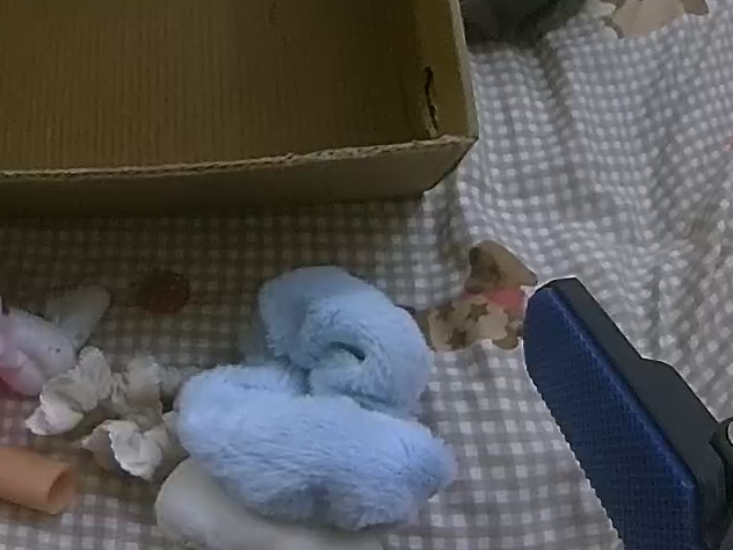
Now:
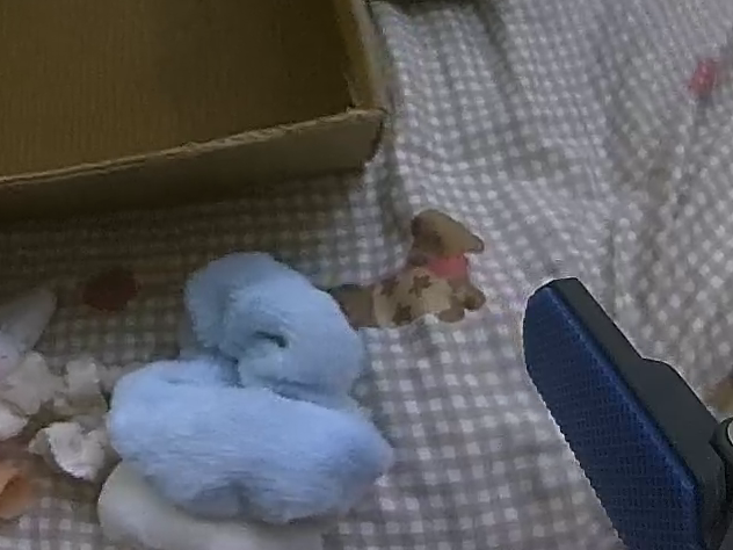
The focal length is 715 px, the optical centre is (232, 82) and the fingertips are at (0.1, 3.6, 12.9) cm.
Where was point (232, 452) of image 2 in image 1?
[313, 457]
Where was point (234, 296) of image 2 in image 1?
[312, 308]
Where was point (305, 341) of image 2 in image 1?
[383, 356]
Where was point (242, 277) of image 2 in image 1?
[319, 290]
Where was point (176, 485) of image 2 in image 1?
[251, 487]
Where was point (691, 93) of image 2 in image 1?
out of view
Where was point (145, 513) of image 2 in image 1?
[211, 514]
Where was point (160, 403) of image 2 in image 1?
[233, 406]
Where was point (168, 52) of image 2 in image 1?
[240, 65]
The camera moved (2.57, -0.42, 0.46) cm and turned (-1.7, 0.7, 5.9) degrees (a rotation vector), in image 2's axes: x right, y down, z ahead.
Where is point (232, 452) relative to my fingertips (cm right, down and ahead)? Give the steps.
In image 1: (313, 457)
Lens distortion: too large to triangulate
Depth by eye ≈ 14.8 cm
Right of the camera ≈ 0.0 cm
Down from the camera ≈ 8.4 cm
From the fingertips = (right, down, depth) − fingertips = (0.0, 8.4, 14.8) − (0.1, 3.6, 12.9) = (-0.1, 4.8, 1.9) cm
Would closing now pinch that exact spot? no
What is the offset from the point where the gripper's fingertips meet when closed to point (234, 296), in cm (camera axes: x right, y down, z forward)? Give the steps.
In image 1: (312, 308)
Lens distortion: small
Corrected for the turn = (312, 308) rotated by (1.7, -0.7, -5.9) degrees = (324, 276)
Shift in x = 324 − 234 = 90 px
Pixels from centre = 324 − 232 = 92 px
Depth = (focal length × move right − pixels from centre × move ahead) ÷ shift = (715 × 2.57 − 92 × 0.46) ÷ 90 = (1837.55 − 42.32) ÷ 90 = 1795.23 ÷ 90 = 19.9 cm
Right of the camera ≈ 0.1 cm
Down from the camera ≈ 6.2 cm
From the fingertips = (right, down, depth) − fingertips = (0.1, 6.2, 19.9) − (0.1, 3.6, 12.9) = (0.0, 2.6, 7.0) cm
Would closing now pinch that exact spot? no
